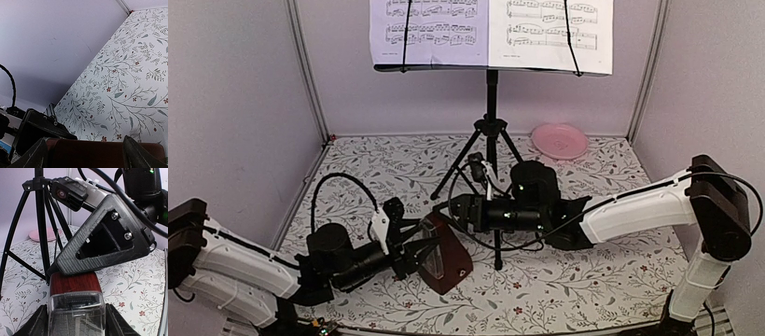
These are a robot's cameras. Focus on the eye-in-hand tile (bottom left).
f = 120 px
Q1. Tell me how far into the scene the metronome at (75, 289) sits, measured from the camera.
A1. The distance between the lens and the metronome at (75, 289) is 8.0 cm.

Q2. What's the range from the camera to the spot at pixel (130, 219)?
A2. From the lens, the spot at pixel (130, 219) is about 9.7 cm away.

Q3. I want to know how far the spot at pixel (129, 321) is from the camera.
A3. The spot at pixel (129, 321) has a depth from the camera of 24.6 cm.

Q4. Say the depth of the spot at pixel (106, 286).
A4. Seen from the camera, the spot at pixel (106, 286) lies at a depth of 35.5 cm.

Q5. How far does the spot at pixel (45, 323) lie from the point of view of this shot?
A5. Judging by eye, the spot at pixel (45, 323) is 7.1 cm from the camera.

